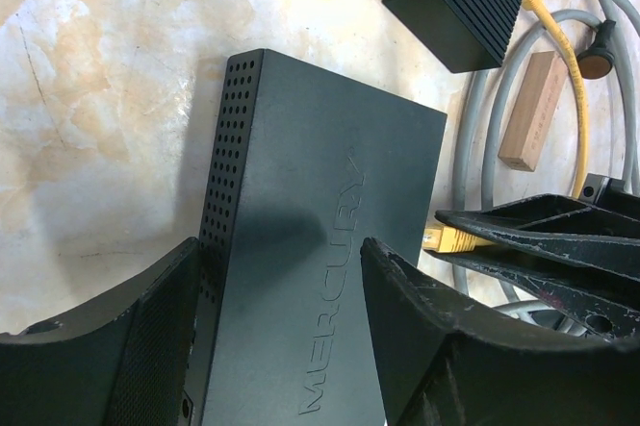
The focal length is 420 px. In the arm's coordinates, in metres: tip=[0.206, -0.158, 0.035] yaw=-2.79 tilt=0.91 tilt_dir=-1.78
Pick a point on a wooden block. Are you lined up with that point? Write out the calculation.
Wooden block: at (547, 72)
Where the gripper would land if lowered vertically: (283, 249)
Error right in the image ≈ 0.209 m
Error up in the image ≈ 0.083 m
Image right, in the arm's axes = (cos(yaw), sin(yaw)) = (cos(-2.79), sin(-2.79)) = (-0.939, -0.344)
Image up, in the arm's axes = (-sin(yaw), cos(yaw)) = (0.344, -0.939)
Move = error right · image right + error up · image up = 0.209 · (-0.939, -0.344) + 0.083 · (0.344, -0.939) = (-0.168, -0.150) m
Goal = tip + move = (0.206, -0.158) + (-0.168, -0.150) = (0.038, -0.308) m
Length of the move = √((-0.168)² + (-0.150)²) = 0.225 m
Lined up (within 0.02 m)? 0.225 ≥ 0.02, so no
